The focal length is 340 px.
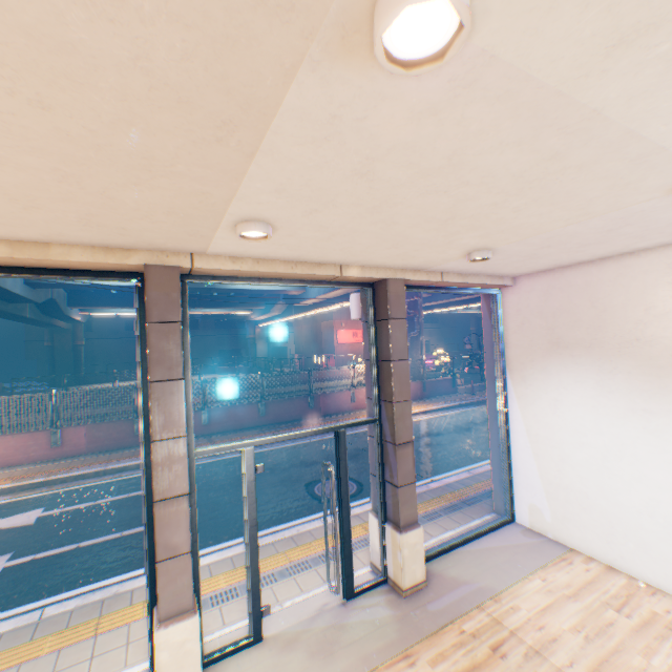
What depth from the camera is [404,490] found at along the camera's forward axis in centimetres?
457

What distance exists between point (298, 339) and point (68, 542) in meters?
41.0

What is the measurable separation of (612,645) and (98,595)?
6453 millimetres

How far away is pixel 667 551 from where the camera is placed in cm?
427

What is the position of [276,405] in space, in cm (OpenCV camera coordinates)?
(-261, 307, 1476)

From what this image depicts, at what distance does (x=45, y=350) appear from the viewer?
44.8 meters

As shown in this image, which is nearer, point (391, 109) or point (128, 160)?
point (391, 109)

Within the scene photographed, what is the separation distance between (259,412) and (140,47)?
14.2 metres

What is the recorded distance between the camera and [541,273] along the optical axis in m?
5.54

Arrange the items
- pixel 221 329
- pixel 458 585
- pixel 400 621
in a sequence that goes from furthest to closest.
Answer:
pixel 221 329, pixel 458 585, pixel 400 621

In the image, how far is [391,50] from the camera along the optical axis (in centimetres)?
111

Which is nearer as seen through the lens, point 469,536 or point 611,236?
point 611,236

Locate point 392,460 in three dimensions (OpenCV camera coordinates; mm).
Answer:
(773, 1711, 4621)

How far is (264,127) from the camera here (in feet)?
5.04

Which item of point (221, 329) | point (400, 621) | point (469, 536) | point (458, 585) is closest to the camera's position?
point (400, 621)

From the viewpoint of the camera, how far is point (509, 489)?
6.11 m

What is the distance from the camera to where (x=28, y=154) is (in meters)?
1.65

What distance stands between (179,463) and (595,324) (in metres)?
5.72

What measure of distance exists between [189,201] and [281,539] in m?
5.78

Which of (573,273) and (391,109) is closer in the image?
(391,109)

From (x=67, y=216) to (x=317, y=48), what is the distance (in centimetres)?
225

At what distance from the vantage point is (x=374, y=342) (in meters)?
4.81

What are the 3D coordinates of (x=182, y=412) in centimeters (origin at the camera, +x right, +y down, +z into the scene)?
(-152, 75, 333)
